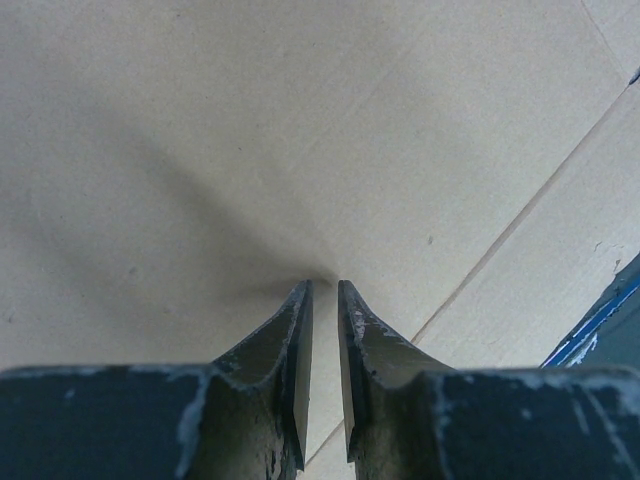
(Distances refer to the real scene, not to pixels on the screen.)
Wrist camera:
| Euclidean the spot at pixel (367, 208)–the spot at pixel (416, 73) | 0.052 meters |
| the spot at pixel (364, 352) camera distance | 0.082 meters |
| the spot at pixel (621, 136) distance to camera | 0.171 meters |
